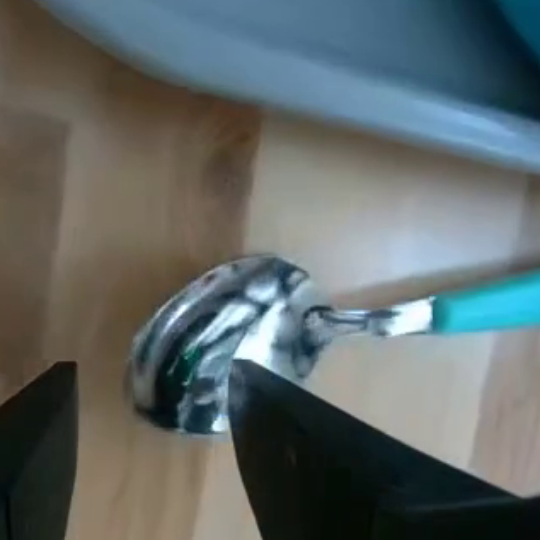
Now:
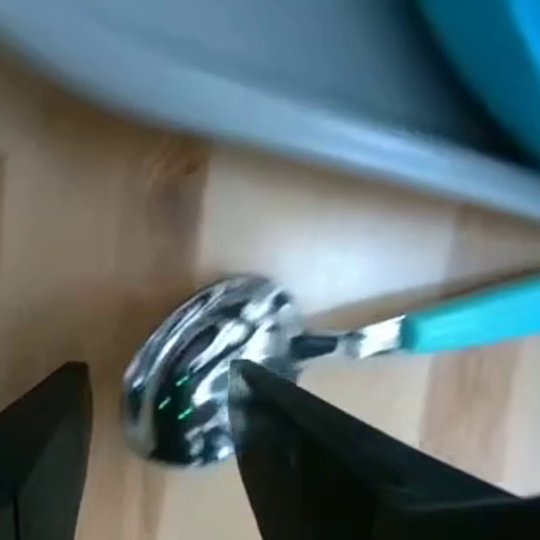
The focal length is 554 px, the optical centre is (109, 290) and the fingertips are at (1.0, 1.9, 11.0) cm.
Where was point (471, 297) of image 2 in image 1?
[523, 276]
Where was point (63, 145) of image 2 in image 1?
[122, 112]
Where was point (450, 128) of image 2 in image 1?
[515, 100]
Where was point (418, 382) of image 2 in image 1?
[480, 359]
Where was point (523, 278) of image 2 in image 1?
out of view
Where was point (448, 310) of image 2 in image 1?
[490, 291]
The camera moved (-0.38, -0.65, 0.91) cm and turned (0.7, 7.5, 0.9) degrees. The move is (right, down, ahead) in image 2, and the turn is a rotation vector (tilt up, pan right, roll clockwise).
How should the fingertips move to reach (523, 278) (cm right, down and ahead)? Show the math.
Match in image 1: out of view, so can't triangulate
Estimated depth ≈ 15.8 cm
Right of the camera ≈ 12.0 cm
Down from the camera ≈ -0.3 cm
From the fingertips = (right, down, depth) − fingertips = (12.0, -0.3, 15.8) − (1.0, 1.9, 11.0) = (11.0, -2.2, 4.8) cm
Would closing now pinch that exact spot? no
